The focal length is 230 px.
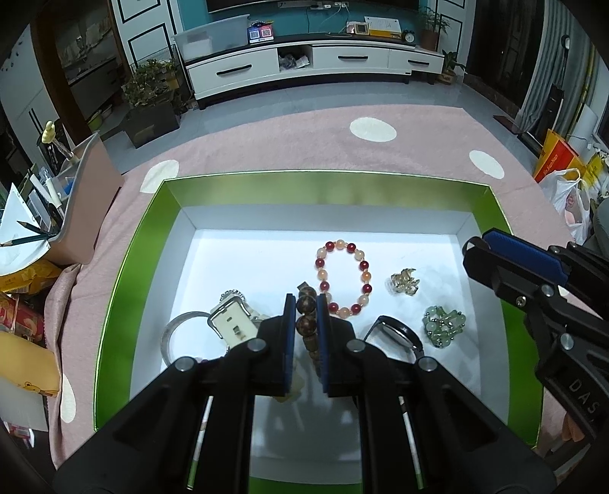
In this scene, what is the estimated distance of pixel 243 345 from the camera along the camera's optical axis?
0.078 metres

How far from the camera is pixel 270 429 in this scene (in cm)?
12.6

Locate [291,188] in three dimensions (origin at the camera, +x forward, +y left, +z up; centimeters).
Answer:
(17.0, 1.0, 3.9)

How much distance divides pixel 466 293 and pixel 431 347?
6.1 centimetres

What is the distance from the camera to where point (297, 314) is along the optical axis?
0.128 meters

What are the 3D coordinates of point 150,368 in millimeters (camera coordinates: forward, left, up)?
(135, 122, -101)

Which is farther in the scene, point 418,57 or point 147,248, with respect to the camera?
point 418,57

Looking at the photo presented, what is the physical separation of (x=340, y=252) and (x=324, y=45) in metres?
1.639

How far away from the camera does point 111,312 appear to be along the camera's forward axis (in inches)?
4.22

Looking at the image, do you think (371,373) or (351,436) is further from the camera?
(351,436)

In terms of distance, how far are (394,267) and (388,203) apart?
0.056 meters

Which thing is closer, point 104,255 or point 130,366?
point 130,366

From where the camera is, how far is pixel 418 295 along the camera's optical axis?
17.6 centimetres

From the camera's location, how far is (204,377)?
0.065 meters

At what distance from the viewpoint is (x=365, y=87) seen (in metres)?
1.425

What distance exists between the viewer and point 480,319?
0.147 m

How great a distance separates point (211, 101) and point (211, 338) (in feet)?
5.558
